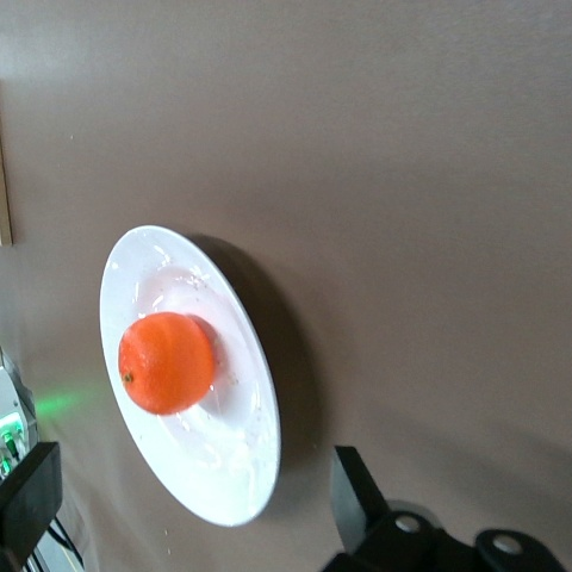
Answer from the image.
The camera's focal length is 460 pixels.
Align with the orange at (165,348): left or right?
From what I can see, left.
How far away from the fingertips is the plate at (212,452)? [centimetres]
Approximately 20.9 cm.
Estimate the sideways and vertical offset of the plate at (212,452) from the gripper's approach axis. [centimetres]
Go 0.2 cm left and 9.1 cm down.
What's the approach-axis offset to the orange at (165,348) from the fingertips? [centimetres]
14.9 cm forward.
